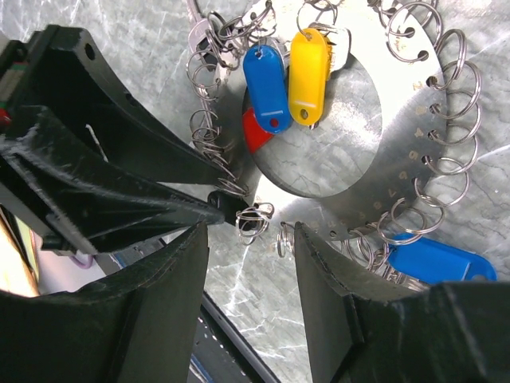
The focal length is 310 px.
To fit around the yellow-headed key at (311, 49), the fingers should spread 21 millimetres.
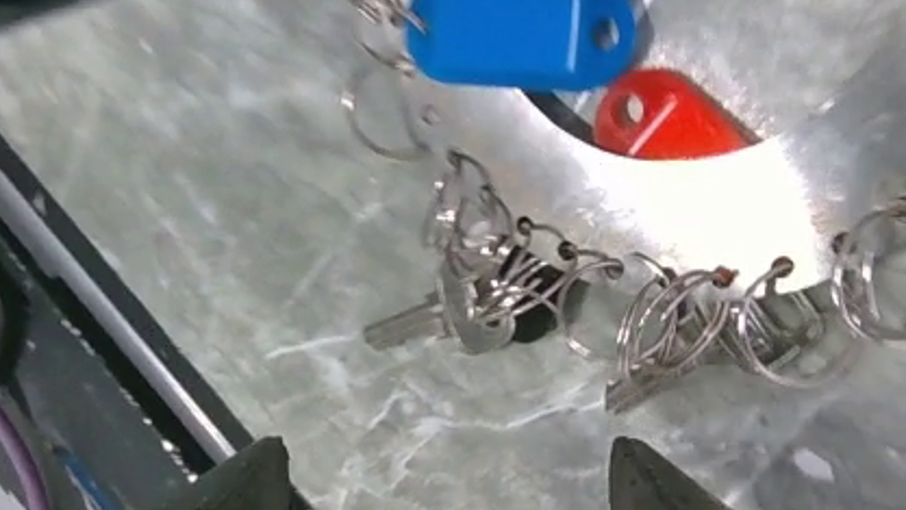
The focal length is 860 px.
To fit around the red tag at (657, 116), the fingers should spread 16 millimetres.
